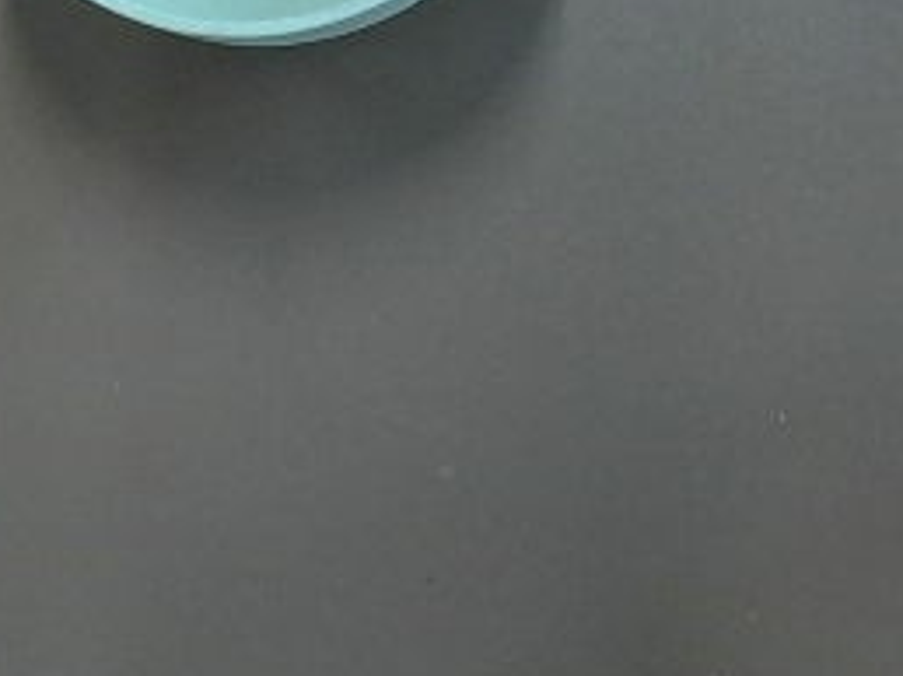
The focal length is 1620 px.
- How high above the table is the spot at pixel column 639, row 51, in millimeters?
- 0 mm.
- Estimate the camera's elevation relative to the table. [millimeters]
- 368 mm.
